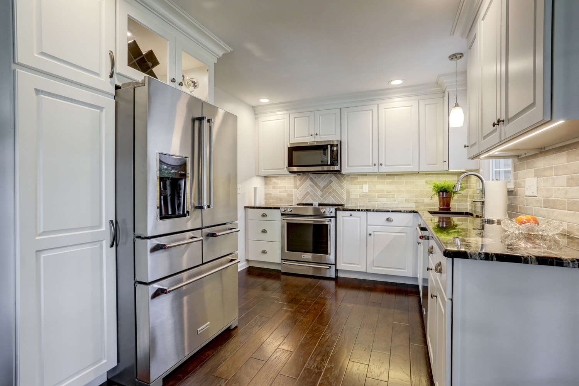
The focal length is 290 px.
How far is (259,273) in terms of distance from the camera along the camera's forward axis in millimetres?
3875

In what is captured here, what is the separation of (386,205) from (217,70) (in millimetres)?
2729

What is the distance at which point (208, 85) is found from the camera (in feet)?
8.04

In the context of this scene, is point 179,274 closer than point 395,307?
Yes

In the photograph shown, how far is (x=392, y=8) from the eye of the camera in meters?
2.01

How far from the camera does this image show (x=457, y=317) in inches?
44.1

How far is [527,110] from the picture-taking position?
1.07 m

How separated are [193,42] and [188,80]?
1.12 ft

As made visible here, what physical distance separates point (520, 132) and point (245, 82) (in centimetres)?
288

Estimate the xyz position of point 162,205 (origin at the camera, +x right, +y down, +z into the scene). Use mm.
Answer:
(-733, 70, 1667)

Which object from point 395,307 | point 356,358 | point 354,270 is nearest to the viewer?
point 356,358

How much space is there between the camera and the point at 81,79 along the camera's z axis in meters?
1.45

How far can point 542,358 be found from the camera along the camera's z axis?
1.04 meters

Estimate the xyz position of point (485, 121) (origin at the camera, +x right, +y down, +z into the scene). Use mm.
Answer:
(1139, -419, 1678)

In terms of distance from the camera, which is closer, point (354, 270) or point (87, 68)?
point (87, 68)

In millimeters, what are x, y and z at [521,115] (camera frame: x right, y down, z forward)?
(916, -307, 1140)

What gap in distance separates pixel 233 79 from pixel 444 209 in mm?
2784

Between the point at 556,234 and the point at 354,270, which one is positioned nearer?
the point at 556,234

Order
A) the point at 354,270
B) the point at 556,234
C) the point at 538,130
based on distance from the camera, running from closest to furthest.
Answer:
the point at 538,130 → the point at 556,234 → the point at 354,270

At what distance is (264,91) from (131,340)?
305 centimetres

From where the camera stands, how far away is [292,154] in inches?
162

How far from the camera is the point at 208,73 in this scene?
8.07 ft

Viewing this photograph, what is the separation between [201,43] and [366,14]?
1297 millimetres
